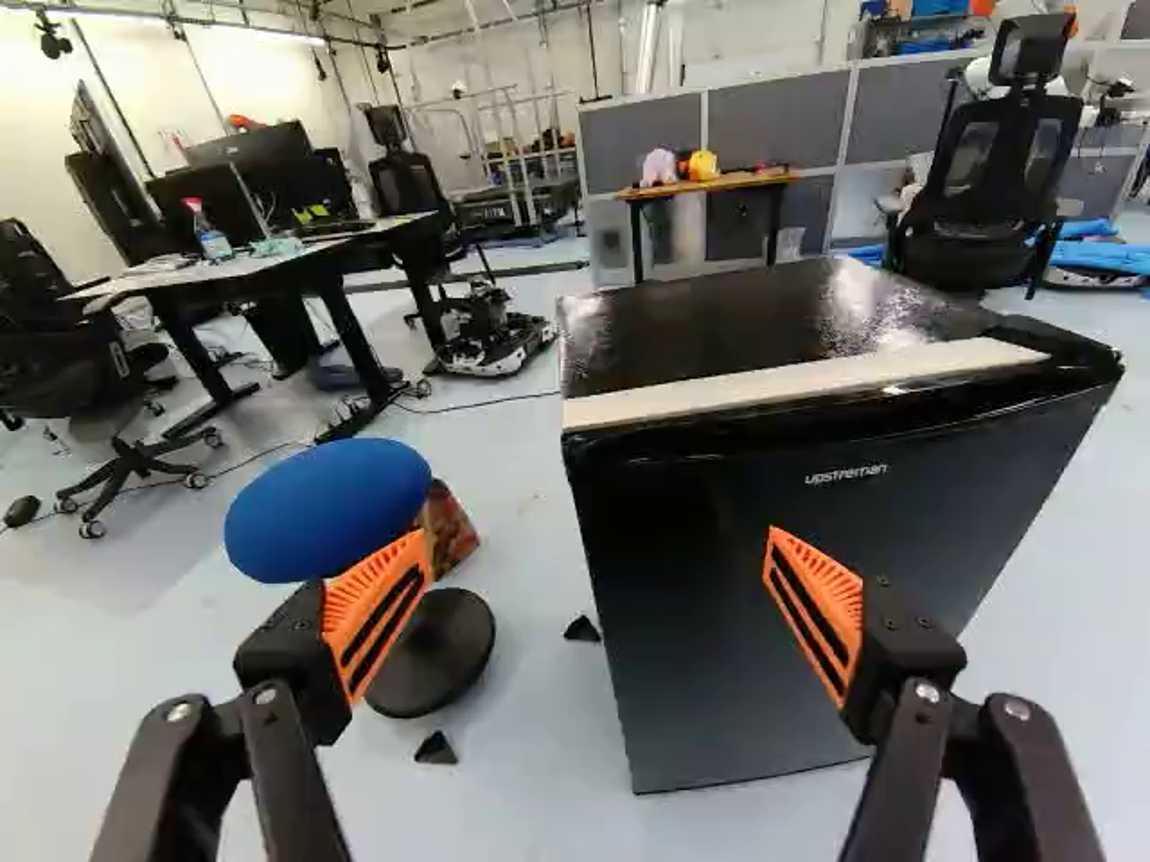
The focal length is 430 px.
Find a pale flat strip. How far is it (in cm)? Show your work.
Position in the image: (809, 381)
Opposite edges: (563, 419), (1021, 348)
Size in pixels = sqrt((1021 - 563)^2 + (419 - 348)^2) = 463 px
Physical size ≈ 40.3 cm
Distance = focal length * physical size / size in pixels = 430 * 40.3 / 463 = 37.4 cm
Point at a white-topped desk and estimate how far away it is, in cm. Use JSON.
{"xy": [216, 272], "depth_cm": 142.6}
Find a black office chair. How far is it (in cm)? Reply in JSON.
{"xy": [980, 178], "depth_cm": 140.5}
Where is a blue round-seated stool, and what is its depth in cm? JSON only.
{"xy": [329, 510], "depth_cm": 63.4}
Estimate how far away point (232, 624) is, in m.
1.201
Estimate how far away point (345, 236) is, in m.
1.675
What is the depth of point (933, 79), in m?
2.268
